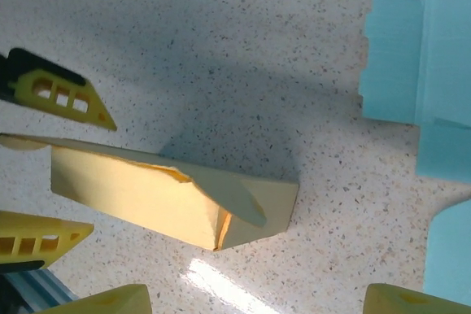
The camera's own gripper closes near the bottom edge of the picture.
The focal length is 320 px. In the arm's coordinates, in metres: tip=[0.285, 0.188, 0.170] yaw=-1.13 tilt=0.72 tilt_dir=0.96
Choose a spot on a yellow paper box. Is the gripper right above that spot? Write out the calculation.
Yellow paper box: at (98, 184)
Going straight down, the gripper lands at: (342, 256)
Gap right in the picture ≈ -0.130 m
Gap up in the picture ≈ 0.049 m
Picture right, in the arm's axes = (cos(yaw), sin(yaw)) = (cos(-1.13), sin(-1.13)) = (0.427, -0.904)
Picture up, in the arm's axes = (-sin(yaw), cos(yaw)) = (0.904, 0.427)
Move = gap right × picture right + gap up × picture up = -0.130 × (0.427, -0.904) + 0.049 × (0.904, 0.427) = (-0.011, 0.138) m
Target = tip + move = (0.285, 0.188) + (-0.011, 0.138) = (0.274, 0.326) m
Length of the move = √((-0.011)² + 0.138²) = 0.138 m
Lined up (within 0.02 m)? 0.138 ≥ 0.02, so no
